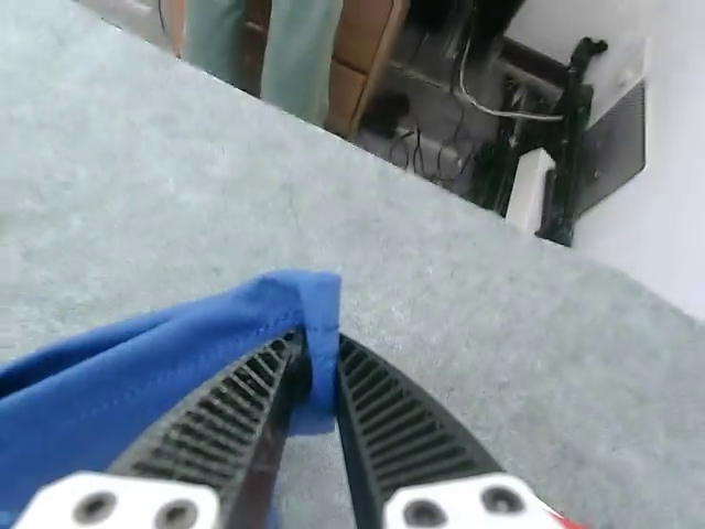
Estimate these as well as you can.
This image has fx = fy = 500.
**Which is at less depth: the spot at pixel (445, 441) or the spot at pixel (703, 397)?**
the spot at pixel (445, 441)

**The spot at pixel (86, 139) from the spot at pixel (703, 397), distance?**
0.523 meters

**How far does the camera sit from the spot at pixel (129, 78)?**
0.407 meters

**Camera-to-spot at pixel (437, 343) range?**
0.372 meters

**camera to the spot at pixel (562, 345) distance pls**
0.393 meters

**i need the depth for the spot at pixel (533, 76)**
1.625 meters

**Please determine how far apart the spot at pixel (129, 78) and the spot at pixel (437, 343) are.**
0.322 meters

